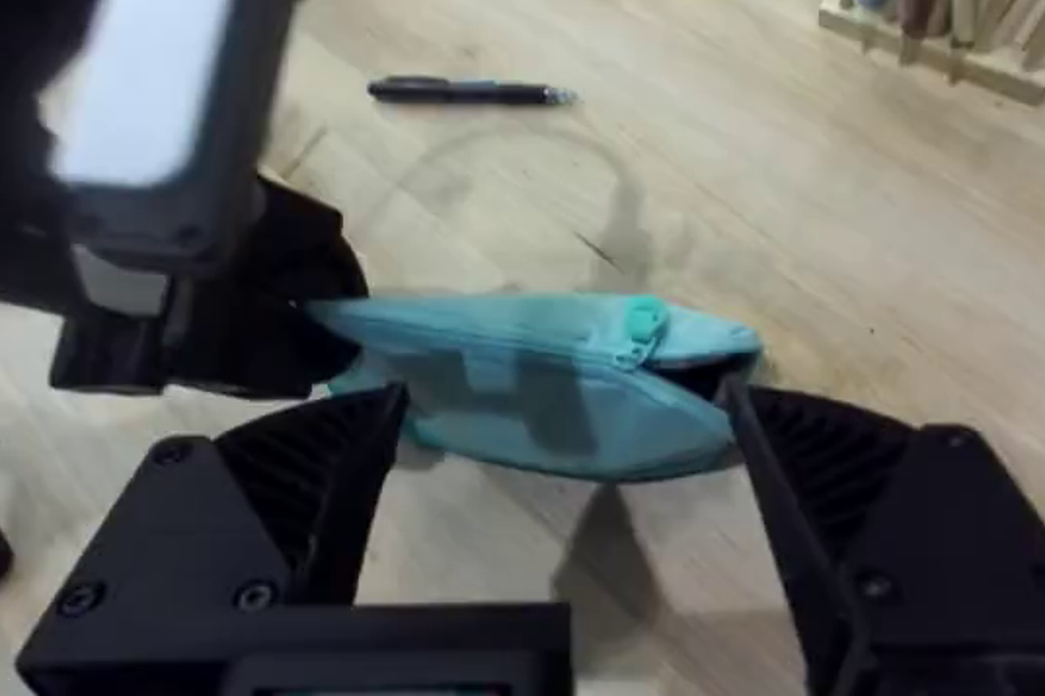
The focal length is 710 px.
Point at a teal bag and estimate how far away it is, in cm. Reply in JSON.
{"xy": [564, 383], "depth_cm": 29.4}
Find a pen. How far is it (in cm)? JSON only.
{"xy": [404, 90], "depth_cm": 47.2}
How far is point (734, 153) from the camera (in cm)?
41.0
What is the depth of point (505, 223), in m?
0.432
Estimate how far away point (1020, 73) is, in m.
0.367
